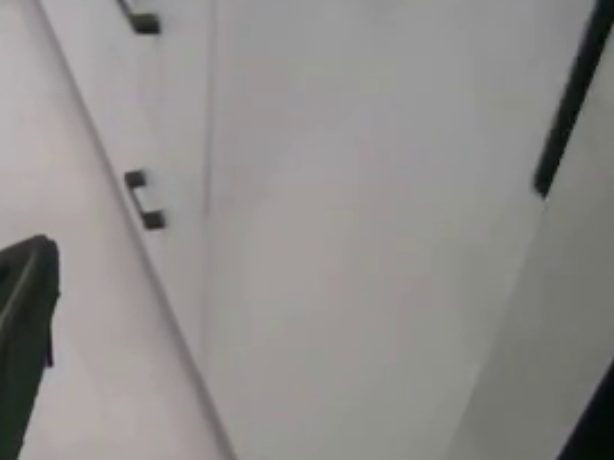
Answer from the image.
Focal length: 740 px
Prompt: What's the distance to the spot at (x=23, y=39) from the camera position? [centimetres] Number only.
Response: 157.5

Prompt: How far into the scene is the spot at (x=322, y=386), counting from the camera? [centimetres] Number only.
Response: 48.0

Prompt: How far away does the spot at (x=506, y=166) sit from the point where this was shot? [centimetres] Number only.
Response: 27.9

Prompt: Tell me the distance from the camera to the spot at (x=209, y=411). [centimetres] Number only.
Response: 88.3

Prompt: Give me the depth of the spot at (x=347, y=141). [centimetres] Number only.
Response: 40.1

